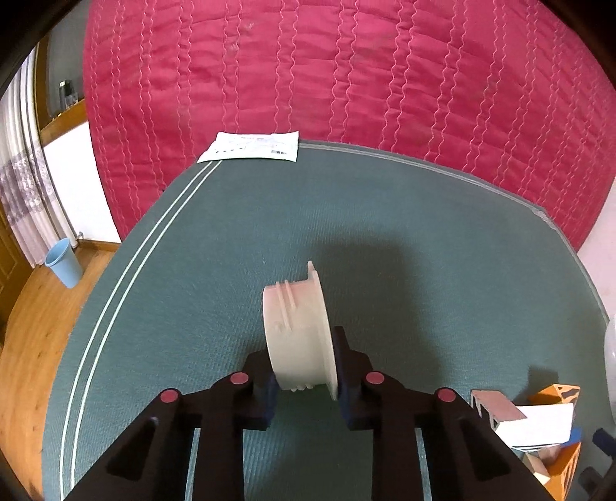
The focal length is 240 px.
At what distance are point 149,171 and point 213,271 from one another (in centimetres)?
46.5

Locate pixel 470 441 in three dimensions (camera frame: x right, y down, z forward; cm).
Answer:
(4.8, 5.1, 4.5)

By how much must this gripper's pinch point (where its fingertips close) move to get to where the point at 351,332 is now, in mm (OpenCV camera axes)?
(27, 4, 16)

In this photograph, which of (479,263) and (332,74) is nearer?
(479,263)

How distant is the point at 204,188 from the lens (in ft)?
0.81

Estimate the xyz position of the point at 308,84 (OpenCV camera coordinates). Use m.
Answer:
(-0.001, -0.323, 0.318)

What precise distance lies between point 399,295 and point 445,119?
15.83 inches

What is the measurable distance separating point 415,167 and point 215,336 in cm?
37.4

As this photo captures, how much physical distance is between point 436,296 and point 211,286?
172mm

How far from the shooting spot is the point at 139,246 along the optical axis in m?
0.18

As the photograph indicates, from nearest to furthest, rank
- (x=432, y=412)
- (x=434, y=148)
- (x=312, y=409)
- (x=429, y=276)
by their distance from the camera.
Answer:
(x=432, y=412), (x=312, y=409), (x=429, y=276), (x=434, y=148)

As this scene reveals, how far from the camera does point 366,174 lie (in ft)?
0.96

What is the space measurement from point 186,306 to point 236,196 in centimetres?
13.6

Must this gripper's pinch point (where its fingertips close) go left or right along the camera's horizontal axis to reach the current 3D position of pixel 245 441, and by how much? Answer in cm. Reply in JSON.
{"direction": "left", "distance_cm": 3.4}

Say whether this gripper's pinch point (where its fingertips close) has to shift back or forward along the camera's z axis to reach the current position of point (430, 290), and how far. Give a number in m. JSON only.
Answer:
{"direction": "forward", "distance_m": 0.043}

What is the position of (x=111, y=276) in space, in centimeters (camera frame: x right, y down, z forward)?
(-17.2, 0.5, 15.3)

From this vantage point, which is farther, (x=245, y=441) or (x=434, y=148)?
(x=434, y=148)

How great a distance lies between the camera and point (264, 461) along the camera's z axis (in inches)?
3.60

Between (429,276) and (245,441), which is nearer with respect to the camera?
(245,441)

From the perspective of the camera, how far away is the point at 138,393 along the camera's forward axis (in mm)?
103

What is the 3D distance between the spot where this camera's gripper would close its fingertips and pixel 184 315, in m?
0.09

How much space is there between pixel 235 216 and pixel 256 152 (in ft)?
0.50

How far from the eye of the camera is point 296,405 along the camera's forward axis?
0.375 ft

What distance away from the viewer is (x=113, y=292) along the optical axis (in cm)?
14.4

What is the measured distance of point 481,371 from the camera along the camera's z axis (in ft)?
0.42

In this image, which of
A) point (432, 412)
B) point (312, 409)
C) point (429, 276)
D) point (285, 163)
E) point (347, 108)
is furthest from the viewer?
point (347, 108)

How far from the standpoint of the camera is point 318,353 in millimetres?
86
